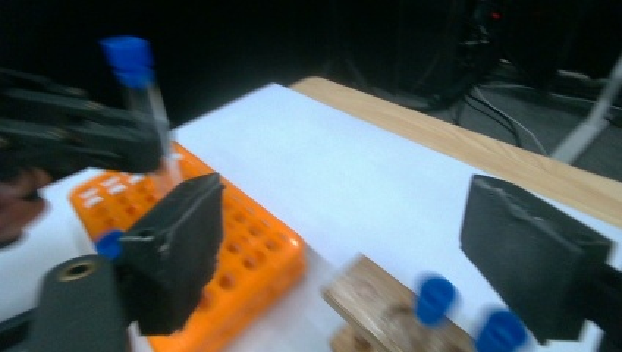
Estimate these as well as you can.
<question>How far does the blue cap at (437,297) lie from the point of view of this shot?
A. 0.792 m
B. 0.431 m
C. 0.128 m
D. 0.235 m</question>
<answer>C. 0.128 m</answer>
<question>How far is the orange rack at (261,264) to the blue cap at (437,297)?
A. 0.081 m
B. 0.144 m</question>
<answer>B. 0.144 m</answer>
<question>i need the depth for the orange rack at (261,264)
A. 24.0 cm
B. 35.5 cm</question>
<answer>A. 24.0 cm</answer>
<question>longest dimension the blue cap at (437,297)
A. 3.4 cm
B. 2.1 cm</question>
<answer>B. 2.1 cm</answer>
